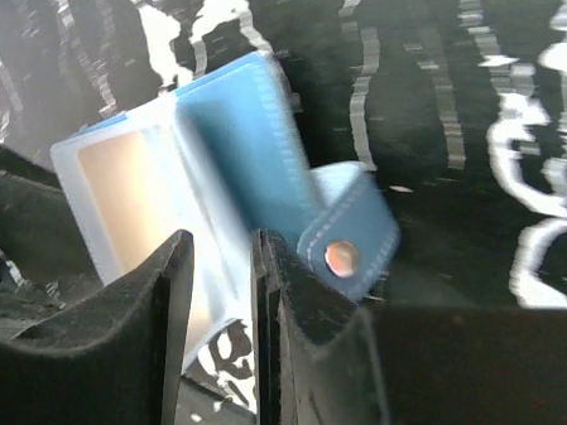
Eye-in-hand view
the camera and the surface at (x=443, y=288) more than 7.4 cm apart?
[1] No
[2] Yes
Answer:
2
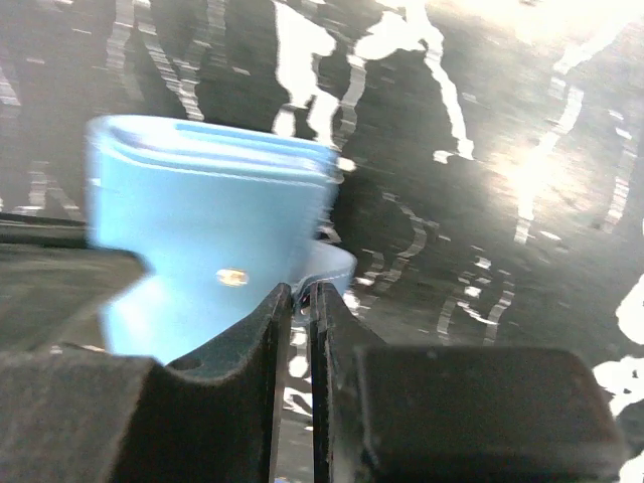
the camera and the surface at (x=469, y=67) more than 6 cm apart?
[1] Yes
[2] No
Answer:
1
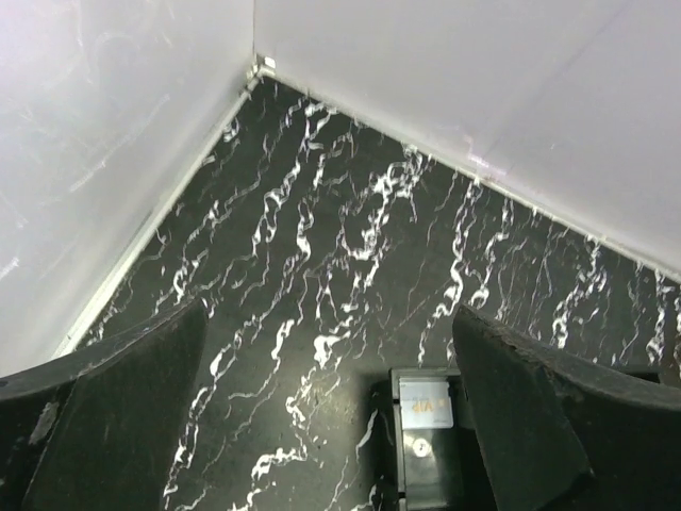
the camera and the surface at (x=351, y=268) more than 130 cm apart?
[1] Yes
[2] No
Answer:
2
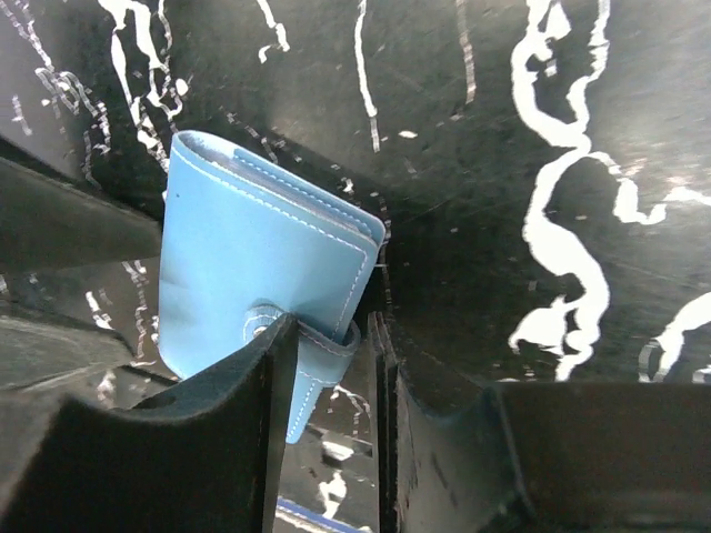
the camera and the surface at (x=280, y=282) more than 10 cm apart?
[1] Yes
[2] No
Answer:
1
